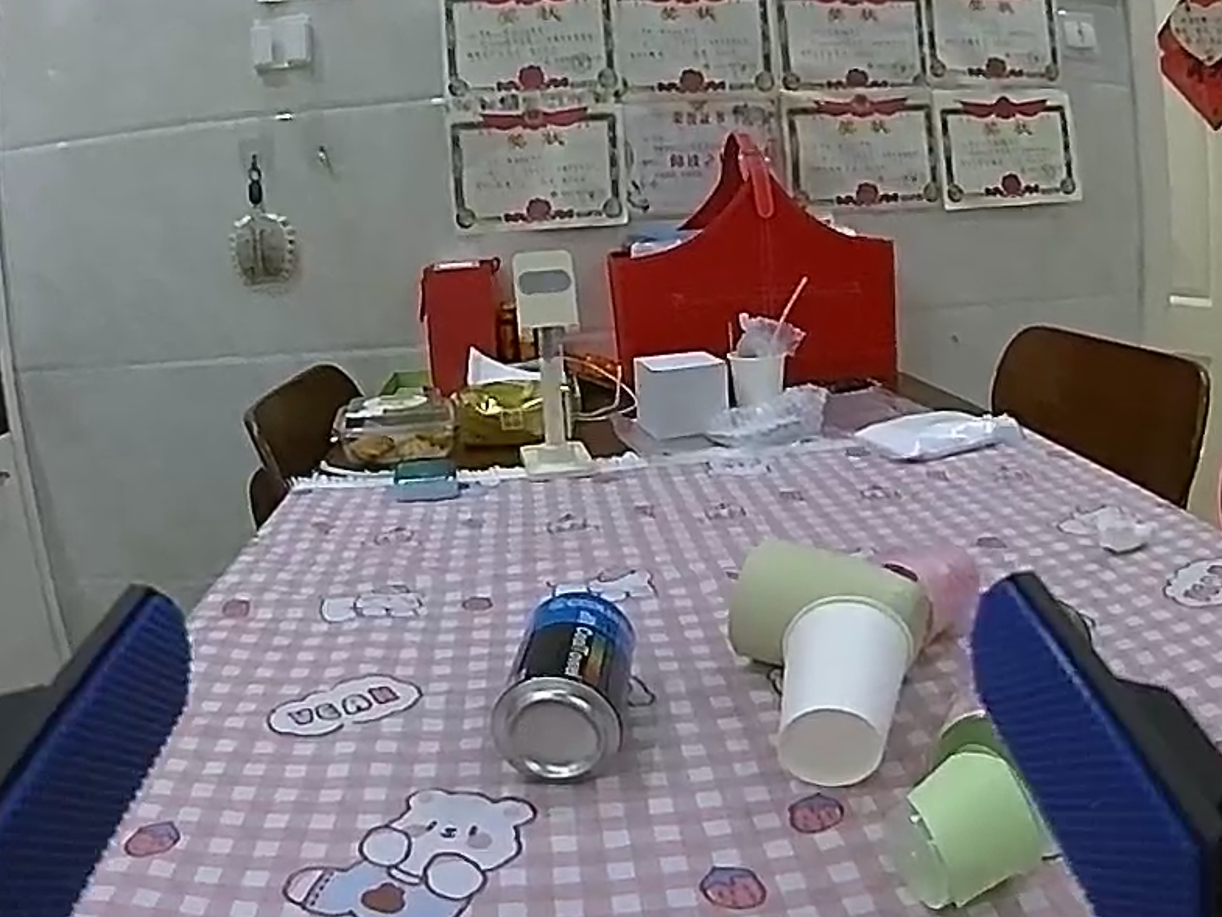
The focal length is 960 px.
* **width of the dark can:** 60 mm
* **the dark can range from camera:** 439 mm
